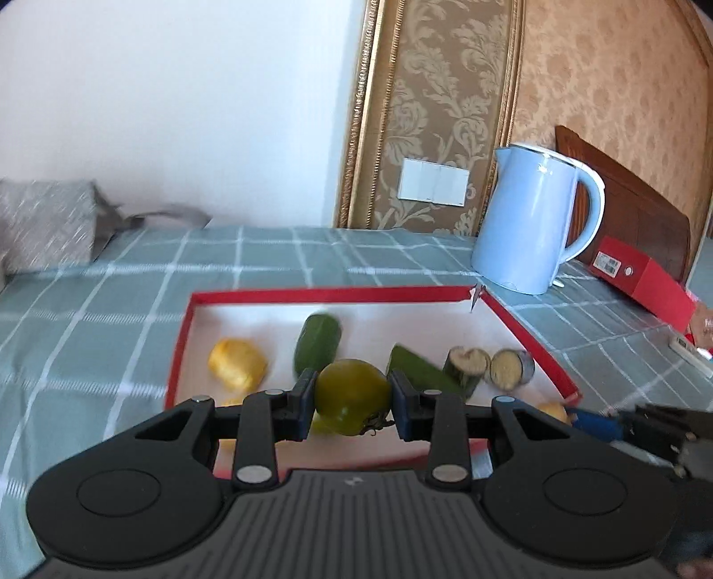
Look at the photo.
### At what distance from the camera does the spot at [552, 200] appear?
44 centimeters

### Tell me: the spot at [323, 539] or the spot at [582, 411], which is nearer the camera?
the spot at [323, 539]

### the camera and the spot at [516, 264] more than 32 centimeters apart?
yes

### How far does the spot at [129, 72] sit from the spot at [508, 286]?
85 centimeters

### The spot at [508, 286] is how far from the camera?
49 centimeters

